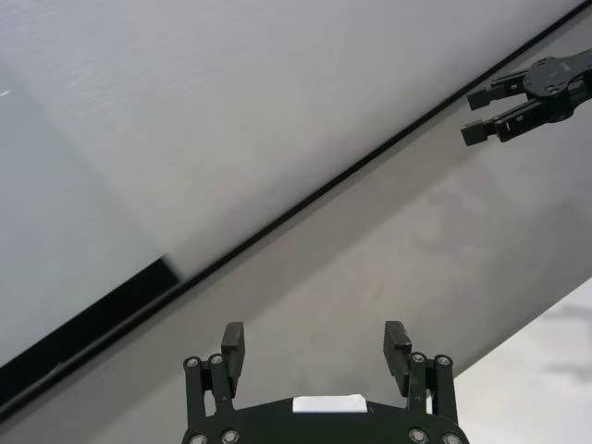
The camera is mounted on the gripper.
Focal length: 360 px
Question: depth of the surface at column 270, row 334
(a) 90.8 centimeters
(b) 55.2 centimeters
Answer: b

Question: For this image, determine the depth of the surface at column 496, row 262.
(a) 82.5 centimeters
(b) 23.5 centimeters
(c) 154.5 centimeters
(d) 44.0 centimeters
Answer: a

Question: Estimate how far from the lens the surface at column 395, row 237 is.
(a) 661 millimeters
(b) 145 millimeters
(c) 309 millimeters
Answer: a

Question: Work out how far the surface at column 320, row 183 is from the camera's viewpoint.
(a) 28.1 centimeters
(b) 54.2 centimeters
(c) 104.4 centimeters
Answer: b

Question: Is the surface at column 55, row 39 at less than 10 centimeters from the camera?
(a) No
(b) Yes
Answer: a

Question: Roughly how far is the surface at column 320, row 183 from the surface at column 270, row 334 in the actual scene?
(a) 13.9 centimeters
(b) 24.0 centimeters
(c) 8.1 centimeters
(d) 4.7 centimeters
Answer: b

